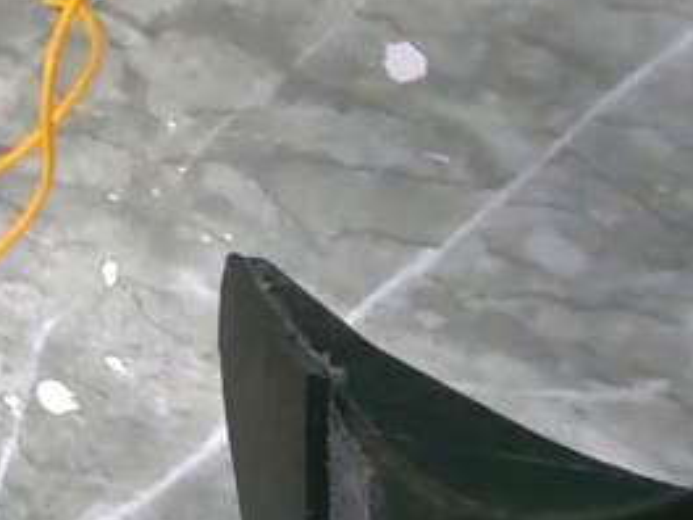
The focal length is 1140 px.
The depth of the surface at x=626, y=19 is 19.2 cm.
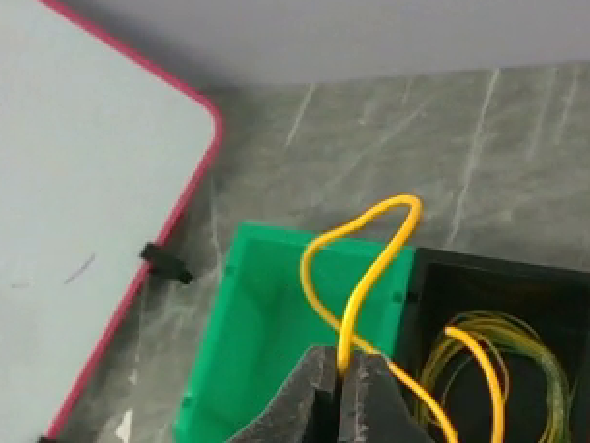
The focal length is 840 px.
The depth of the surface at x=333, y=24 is 65.0 cm.
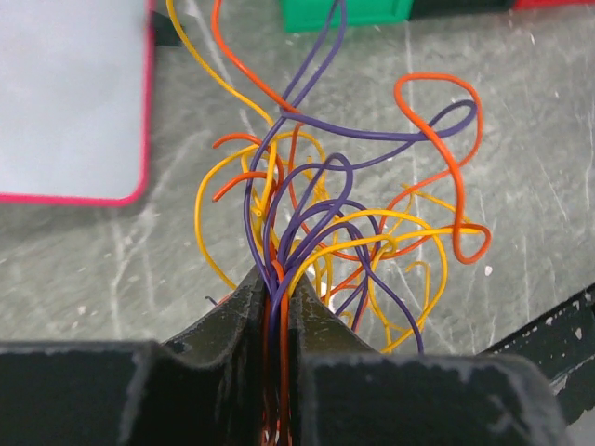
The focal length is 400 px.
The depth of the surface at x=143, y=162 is 32.9 cm.
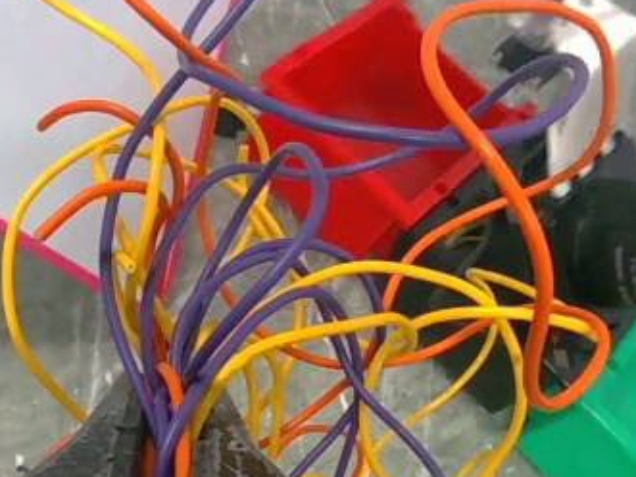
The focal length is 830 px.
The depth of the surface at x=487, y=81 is 63.8 cm.
